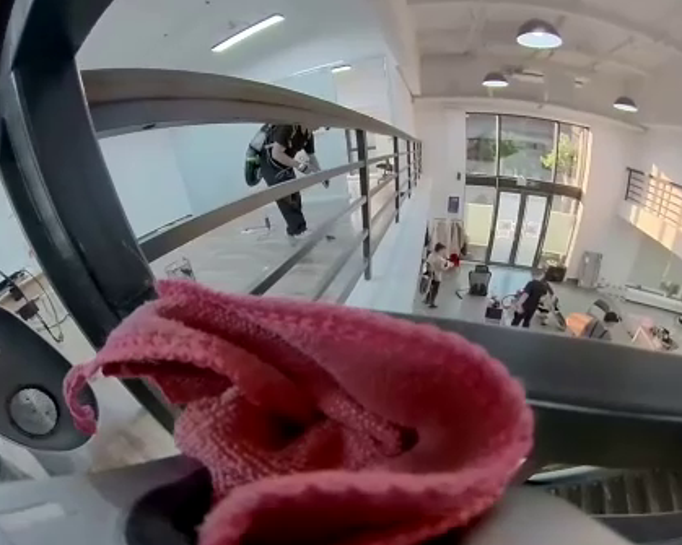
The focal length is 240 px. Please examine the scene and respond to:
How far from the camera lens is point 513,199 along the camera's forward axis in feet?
19.797

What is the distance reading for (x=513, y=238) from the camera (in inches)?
252.61

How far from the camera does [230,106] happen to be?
0.347 m

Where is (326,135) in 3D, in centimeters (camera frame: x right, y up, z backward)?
(-19.0, 231.0, -396.8)

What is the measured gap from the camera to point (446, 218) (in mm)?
6582

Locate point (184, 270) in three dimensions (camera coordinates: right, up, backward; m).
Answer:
(-1.178, 0.047, -1.627)

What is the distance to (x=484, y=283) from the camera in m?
4.682

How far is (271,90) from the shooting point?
16.65 inches

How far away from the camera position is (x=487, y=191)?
6.158 m

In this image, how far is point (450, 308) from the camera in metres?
5.282

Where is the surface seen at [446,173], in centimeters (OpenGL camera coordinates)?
(273.5, 257.8, -614.9)

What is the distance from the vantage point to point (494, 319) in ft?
12.376

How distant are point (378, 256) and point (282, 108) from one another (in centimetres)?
130.0
